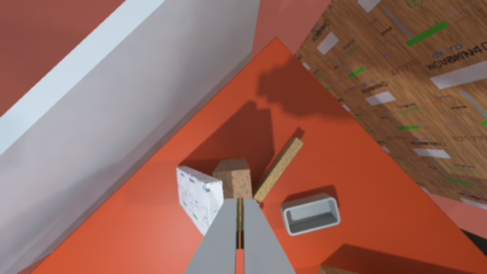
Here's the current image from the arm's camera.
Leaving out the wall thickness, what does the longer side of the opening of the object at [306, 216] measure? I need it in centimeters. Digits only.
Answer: 6.7
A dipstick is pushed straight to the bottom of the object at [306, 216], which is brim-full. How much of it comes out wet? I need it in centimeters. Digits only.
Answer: 2.1
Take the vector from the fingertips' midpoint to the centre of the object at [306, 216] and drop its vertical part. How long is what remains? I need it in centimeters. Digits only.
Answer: 11.5
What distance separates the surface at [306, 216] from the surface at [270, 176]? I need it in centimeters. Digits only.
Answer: 8.6
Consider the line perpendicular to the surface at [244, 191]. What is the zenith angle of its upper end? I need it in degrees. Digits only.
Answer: 0
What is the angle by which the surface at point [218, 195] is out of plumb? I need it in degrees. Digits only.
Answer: 65
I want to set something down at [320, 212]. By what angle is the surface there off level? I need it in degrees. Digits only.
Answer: 0
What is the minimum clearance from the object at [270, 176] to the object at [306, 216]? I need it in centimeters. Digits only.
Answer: 3.2
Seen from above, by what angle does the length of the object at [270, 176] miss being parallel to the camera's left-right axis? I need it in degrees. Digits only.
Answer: 54
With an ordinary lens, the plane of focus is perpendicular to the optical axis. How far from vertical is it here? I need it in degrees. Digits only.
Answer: 88
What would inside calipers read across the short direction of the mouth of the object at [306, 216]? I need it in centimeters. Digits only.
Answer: 3.1
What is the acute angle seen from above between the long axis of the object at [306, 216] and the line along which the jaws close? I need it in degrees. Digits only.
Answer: 14
